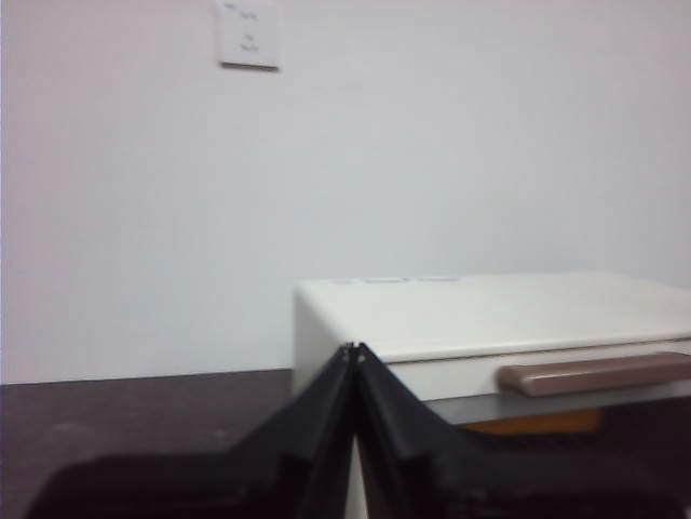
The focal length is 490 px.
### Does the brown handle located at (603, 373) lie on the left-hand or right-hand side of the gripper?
right

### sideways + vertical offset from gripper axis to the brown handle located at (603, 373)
138 mm to the right / 84 mm down

